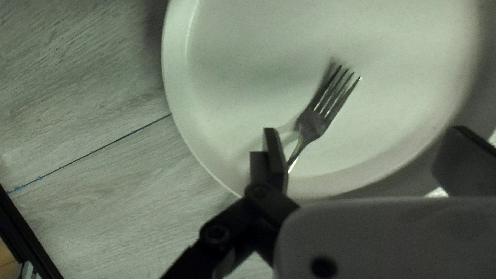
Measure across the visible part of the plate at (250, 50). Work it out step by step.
Physical span ≈ 23.7 cm
Edge pixels: (167, 99), (482, 99)
Apparent span = 482 − 167 = 315 px
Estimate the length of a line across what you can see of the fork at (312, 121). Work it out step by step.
Physical span ≈ 8.3 cm
Edge pixels: (291, 153), (349, 70)
Apparent span = √((349 − 291)² + (153 − 70)²) = 101 px
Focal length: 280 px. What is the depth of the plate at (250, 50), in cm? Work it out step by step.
Distance = focal length × physical span / apparent span = 280 × 23.7 / 315 = 21.1 cm
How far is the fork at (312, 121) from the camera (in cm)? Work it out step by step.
Distance = focal length × physical span / apparent span = 280 × 8.3 / 101 = 23.0 cm
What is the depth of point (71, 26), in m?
0.257
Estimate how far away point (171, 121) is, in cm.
26.3
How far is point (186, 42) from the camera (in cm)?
23.3
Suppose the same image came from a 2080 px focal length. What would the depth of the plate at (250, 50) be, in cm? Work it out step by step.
Distance = focal length × physical span / apparent span = 2080 × 23.7 / 315 = 156.5 cm
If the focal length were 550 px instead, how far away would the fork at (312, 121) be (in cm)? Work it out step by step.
Distance = focal length × physical span / apparent span = 550 × 8.3 / 101 = 45.2 cm
